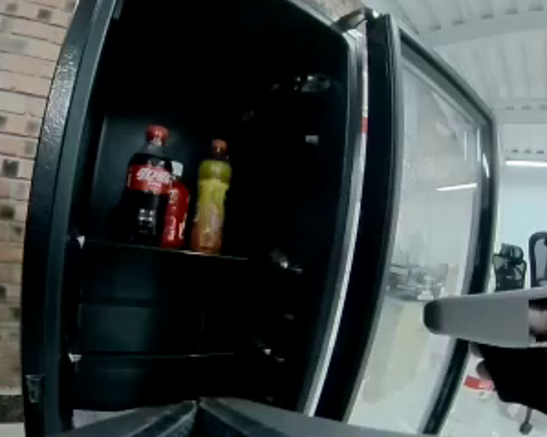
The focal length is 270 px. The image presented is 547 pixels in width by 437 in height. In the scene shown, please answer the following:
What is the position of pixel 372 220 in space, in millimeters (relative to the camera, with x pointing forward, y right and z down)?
(357, 124, 1)

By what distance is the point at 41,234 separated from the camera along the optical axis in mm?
172

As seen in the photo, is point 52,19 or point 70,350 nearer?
point 70,350

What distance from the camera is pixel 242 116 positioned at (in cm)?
53.2

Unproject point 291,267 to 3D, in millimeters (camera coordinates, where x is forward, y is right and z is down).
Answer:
(429, 30, 75)

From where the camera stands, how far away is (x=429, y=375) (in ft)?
1.69

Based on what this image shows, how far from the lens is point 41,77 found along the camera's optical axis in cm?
58.8

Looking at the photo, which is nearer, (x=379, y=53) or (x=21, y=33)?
(x=379, y=53)

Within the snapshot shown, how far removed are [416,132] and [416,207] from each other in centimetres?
11.0

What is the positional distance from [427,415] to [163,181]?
2.446 feet

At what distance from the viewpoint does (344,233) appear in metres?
0.39

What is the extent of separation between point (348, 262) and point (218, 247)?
0.24 m

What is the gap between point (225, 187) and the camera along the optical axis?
530 mm

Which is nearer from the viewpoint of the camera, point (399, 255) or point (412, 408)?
point (399, 255)

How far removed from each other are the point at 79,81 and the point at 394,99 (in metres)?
0.36

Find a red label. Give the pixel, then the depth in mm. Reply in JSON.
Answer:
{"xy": [145, 181], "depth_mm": 326}

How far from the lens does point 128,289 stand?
49.5cm

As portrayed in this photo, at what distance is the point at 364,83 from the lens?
1.371ft
